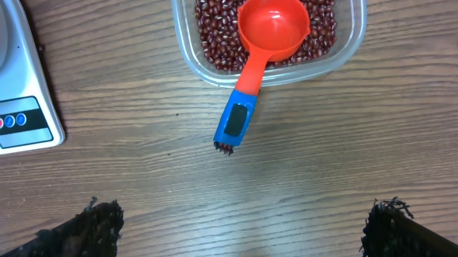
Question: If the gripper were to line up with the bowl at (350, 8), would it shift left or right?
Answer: right

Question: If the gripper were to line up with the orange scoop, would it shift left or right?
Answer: right

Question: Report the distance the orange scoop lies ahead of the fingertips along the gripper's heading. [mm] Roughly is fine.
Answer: 197

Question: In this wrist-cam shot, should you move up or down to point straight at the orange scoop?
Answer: up

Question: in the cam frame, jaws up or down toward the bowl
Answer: up

